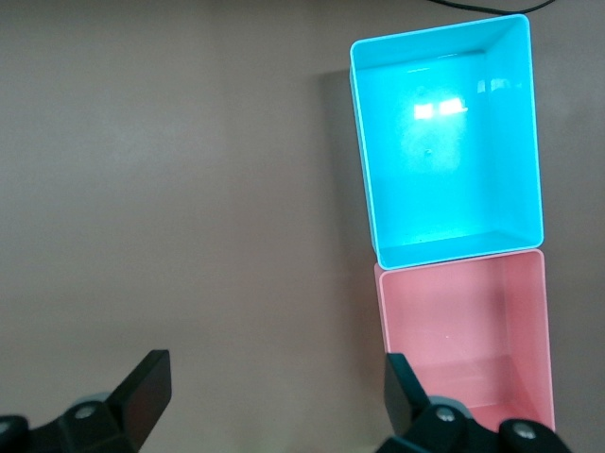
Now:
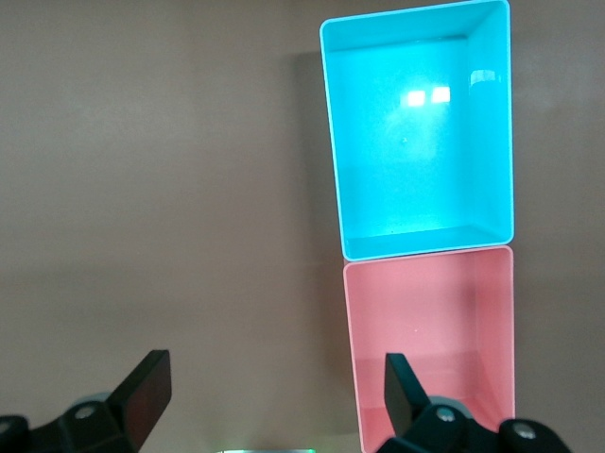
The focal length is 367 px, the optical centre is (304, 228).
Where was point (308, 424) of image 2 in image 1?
[344, 436]
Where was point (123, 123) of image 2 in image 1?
[157, 144]
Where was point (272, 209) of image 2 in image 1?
[303, 222]
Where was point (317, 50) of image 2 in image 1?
[342, 69]
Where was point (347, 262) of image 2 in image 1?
[382, 271]
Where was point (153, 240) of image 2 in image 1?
[187, 256]
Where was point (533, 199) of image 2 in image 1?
[557, 203]
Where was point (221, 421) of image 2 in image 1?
[257, 436]
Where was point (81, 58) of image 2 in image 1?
[118, 85]
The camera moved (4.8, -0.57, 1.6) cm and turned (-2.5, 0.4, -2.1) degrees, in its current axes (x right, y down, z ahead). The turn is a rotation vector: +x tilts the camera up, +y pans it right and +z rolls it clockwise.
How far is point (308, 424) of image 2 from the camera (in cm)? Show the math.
Same point in image 1: (344, 436)
Lens distortion: small
Without the rotation = (344, 436) rotated by (2.5, -0.4, 2.1) degrees = (333, 416)
Parallax in x = 333 - 308 = 25 px
Pixels from centre = 333 - 304 = 29 px
Depth = (focal length · move right - pixels from centre · move ahead) / parallax = (367 · 4.8 - 29 · 1.6) / 25 = (1761.6 - 46.4) / 25 = 1715.2 / 25 = 68.6 cm
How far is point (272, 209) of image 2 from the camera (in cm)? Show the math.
Same point in image 1: (303, 222)
Lens distortion: small
Without the rotation = (303, 222) rotated by (2.5, -0.4, 2.1) degrees = (301, 206)
Parallax in x = 301 - 272 = 29 px
Pixels from centre = 301 - 304 = -3 px
Depth = (focal length · move right - pixels from centre · move ahead) / parallax = (367 · 4.8 - (-3) · 1.6) / 29 = (1761.6 - (-4.8)) / 29 = 1766.4 / 29 = 60.9 cm
